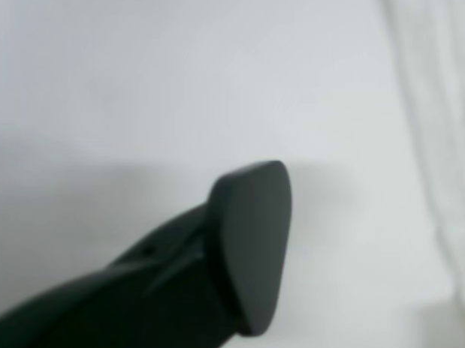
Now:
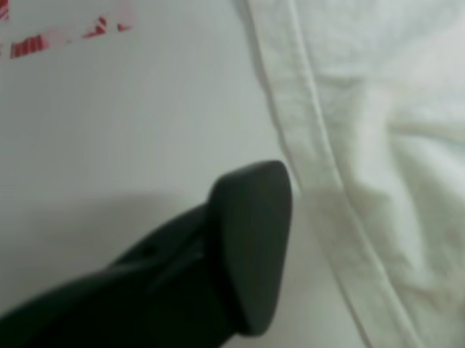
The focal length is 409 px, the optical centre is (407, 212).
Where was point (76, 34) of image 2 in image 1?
out of view
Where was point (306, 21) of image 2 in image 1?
out of view
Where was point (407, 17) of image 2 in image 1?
out of view
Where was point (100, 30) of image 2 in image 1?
out of view
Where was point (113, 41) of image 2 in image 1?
out of view
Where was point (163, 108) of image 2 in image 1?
out of view
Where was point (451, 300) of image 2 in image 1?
out of view
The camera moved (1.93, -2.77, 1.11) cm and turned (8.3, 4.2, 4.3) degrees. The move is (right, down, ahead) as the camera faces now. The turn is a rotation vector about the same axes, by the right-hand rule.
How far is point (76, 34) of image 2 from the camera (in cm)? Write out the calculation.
In image 1: out of view, so can't triangulate
Depth: about 20.5 cm
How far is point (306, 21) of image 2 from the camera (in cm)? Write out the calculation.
In image 1: out of view, so can't triangulate
Depth: about 18.0 cm
